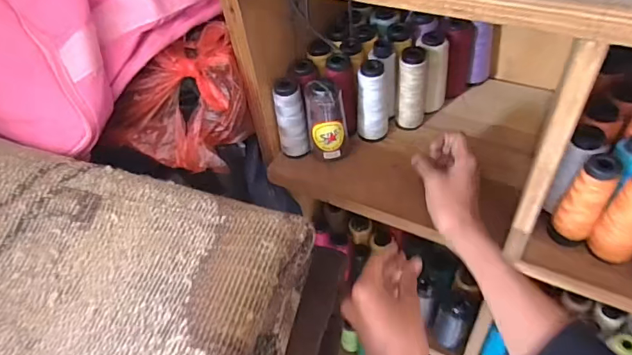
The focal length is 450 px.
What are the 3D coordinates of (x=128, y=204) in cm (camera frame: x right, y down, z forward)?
(-17.7, 2.6, 42.5)

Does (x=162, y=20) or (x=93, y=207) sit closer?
(x=93, y=207)

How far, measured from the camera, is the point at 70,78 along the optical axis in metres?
0.452

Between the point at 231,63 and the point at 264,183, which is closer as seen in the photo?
the point at 231,63

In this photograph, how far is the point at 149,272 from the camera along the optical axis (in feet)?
1.249

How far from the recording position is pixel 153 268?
1.255 feet

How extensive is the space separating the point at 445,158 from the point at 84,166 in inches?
15.62

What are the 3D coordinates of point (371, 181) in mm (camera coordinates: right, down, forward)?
(71, 6, 582)

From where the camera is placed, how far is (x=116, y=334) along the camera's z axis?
350 mm

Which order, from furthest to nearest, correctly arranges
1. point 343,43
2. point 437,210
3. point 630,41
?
1. point 343,43
2. point 437,210
3. point 630,41

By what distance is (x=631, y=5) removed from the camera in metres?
0.285

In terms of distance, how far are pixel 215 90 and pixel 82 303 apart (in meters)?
0.270

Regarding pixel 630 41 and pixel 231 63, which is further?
pixel 231 63

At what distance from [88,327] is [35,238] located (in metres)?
0.117

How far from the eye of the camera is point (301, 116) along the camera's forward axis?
58.5 centimetres

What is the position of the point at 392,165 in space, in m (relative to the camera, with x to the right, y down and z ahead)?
(0.102, -0.016, 0.601)

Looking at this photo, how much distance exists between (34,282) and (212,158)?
20.7 cm

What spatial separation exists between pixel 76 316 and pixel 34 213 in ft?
0.395

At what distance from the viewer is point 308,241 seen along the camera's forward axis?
1.366ft

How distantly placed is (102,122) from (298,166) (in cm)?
24.7

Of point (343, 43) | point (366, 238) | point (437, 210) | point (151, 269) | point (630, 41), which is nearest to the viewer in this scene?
point (630, 41)

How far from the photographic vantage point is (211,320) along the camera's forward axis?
0.336 metres

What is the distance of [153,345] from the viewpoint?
33.4 cm
